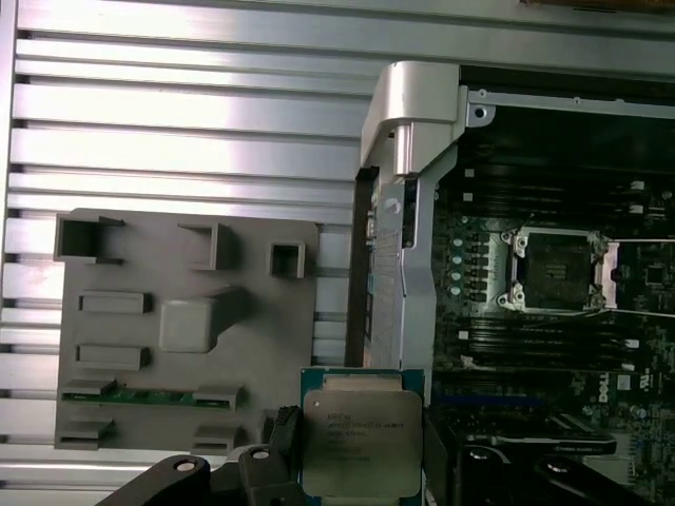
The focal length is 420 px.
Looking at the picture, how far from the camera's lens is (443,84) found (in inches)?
8.23

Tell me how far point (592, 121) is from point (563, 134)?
0.032m

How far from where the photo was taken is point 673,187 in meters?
0.371

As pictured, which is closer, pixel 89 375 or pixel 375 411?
pixel 375 411

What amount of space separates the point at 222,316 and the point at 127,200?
0.582 ft

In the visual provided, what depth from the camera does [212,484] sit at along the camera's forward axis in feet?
0.345

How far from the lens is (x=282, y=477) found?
3.86 inches

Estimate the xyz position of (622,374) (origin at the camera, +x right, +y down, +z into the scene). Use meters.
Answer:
(0.255, 0.103, 0.368)

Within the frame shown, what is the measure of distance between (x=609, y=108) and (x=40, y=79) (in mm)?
441

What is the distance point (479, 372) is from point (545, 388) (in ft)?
0.206

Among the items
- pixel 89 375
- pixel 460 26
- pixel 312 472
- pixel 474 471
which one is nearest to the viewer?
pixel 474 471

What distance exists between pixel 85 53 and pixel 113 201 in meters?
0.135

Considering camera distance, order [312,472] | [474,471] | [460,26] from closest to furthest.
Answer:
[474,471] → [312,472] → [460,26]

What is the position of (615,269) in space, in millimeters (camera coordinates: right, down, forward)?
(242, 9, 358)

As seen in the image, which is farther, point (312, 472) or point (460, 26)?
point (460, 26)

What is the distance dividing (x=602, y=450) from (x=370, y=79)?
1.148ft

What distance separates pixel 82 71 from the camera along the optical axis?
36.9cm

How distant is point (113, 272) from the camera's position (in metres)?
0.362

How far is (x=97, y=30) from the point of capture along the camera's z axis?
36.9cm

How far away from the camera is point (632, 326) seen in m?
0.368

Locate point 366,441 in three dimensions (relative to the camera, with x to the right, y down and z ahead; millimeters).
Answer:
(11, 66, 150)

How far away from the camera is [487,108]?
214 millimetres

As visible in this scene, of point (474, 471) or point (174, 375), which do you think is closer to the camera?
point (474, 471)
